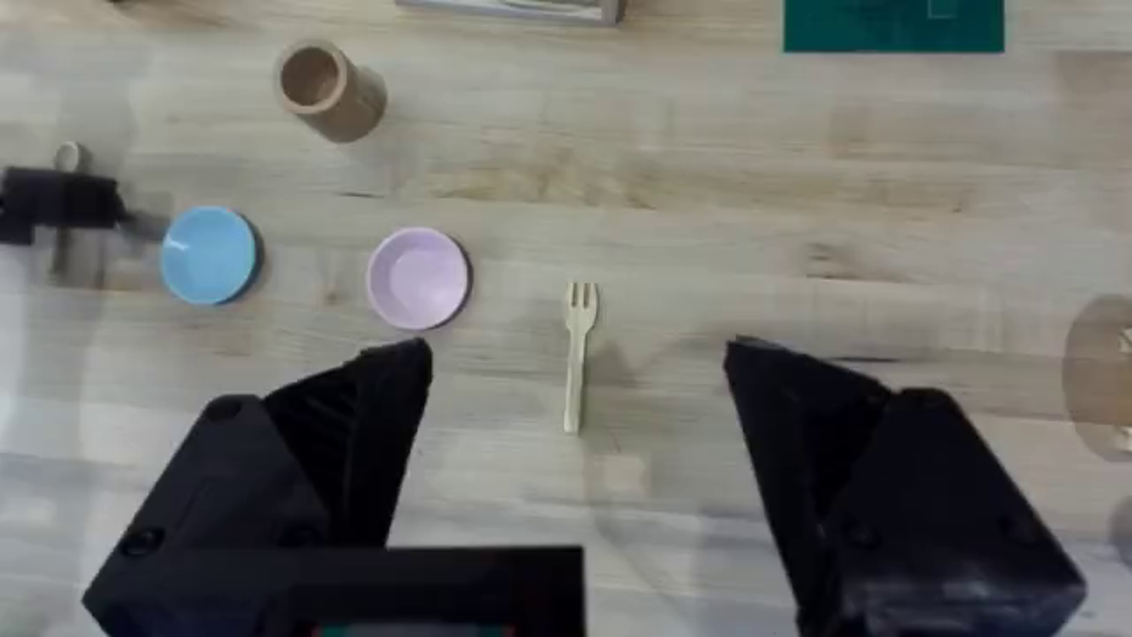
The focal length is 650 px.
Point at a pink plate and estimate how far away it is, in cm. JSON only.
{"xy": [418, 264], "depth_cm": 50.2}
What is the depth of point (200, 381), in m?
0.514
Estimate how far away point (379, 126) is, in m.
0.523
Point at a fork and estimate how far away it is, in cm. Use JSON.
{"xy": [584, 291], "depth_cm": 49.3}
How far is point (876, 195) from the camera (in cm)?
48.2
